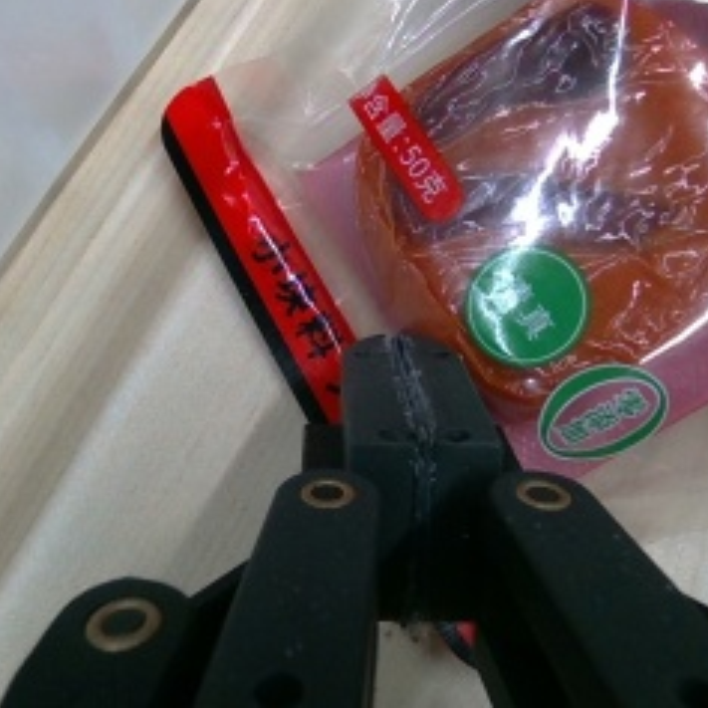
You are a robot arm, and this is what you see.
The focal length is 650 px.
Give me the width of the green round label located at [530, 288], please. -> 1.5 cm
